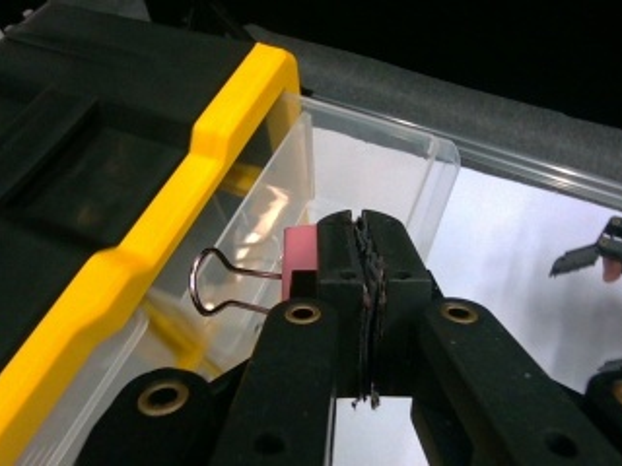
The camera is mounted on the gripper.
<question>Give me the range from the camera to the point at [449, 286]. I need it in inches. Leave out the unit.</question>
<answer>18.4</answer>
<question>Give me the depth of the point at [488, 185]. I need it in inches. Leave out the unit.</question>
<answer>21.1</answer>
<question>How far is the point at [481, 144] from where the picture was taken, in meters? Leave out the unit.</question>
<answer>1.327</answer>
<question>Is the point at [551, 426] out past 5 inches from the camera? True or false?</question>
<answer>false</answer>
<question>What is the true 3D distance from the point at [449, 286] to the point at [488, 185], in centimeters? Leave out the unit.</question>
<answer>15.6</answer>
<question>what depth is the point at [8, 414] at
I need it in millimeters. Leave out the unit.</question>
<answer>123</answer>
